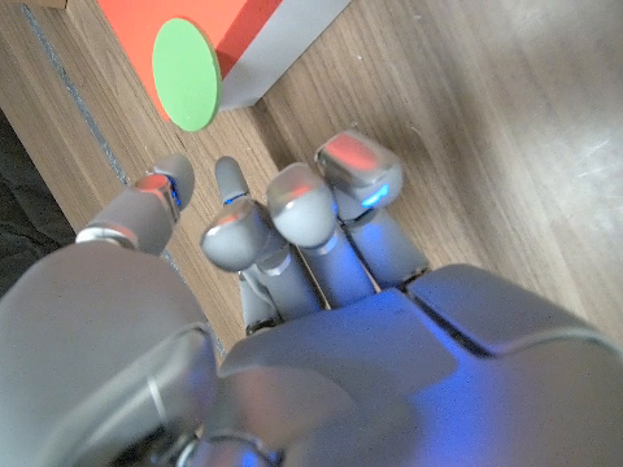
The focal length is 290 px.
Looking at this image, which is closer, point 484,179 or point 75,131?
point 484,179

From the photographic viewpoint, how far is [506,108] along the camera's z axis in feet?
0.510

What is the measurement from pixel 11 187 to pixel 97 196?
0.749 feet

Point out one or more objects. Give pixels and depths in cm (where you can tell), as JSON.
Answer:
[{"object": "coin", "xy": [184, 74], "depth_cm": 13.1}, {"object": "block", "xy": [244, 23]}]

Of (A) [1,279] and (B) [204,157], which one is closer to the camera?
(B) [204,157]

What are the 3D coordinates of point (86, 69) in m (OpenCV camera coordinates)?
(-0.255, -0.172, 0.297)

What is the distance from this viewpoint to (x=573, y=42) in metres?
0.139

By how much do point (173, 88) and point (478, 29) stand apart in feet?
0.481

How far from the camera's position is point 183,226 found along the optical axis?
0.317 metres

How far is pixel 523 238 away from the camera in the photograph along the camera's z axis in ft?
0.566

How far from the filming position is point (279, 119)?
0.694 feet

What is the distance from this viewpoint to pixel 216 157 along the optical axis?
25.4 centimetres

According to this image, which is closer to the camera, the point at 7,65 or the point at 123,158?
the point at 123,158

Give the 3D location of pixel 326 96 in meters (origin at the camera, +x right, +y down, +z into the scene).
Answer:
(0.008, -0.081, 0.191)

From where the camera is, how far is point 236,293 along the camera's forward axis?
31.2 cm

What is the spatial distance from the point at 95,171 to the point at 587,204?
1.603 feet

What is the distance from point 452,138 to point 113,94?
0.329m

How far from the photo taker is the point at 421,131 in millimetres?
175
